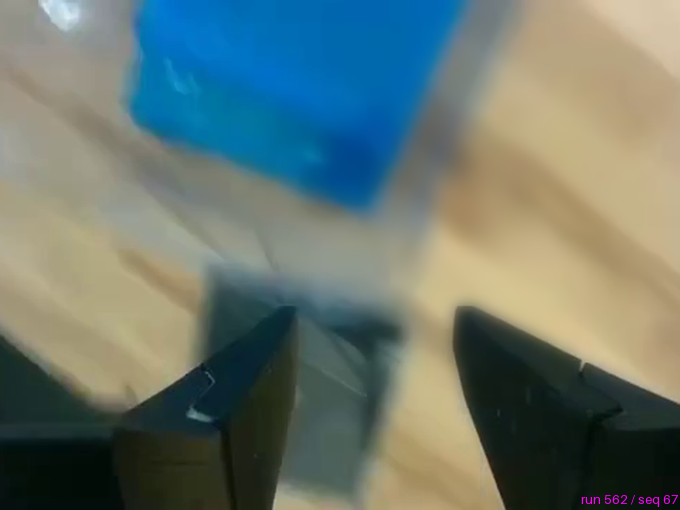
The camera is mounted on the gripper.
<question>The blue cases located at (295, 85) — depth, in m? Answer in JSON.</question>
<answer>{"result_m": 0.214}</answer>
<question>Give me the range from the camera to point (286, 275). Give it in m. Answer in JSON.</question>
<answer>{"result_m": 0.279}</answer>
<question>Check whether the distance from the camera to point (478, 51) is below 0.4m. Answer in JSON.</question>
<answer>{"result": true}</answer>
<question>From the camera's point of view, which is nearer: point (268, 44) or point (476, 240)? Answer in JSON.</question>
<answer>{"result": "point (268, 44)"}</answer>
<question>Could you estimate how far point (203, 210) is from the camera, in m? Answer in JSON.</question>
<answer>{"result_m": 0.275}</answer>
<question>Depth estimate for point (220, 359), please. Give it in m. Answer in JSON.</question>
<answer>{"result_m": 0.077}</answer>
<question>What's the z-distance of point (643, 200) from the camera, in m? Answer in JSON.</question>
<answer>{"result_m": 0.254}</answer>
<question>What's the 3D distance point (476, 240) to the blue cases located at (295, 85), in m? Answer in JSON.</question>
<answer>{"result_m": 0.132}</answer>
